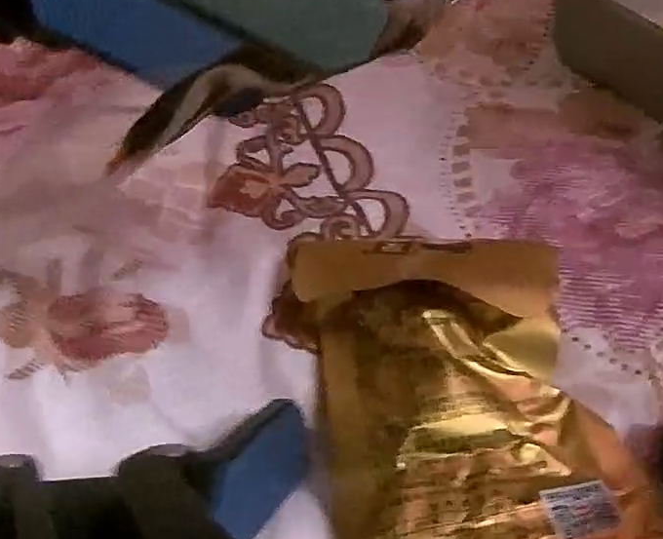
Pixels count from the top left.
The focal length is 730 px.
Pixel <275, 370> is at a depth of 167 mm.
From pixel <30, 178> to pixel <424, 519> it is 162 mm.
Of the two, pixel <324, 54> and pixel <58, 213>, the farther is pixel <58, 213>.
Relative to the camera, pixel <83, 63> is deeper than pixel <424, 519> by 165 mm.
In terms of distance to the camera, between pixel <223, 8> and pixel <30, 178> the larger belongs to pixel <30, 178>.
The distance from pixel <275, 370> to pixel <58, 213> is 81 mm.
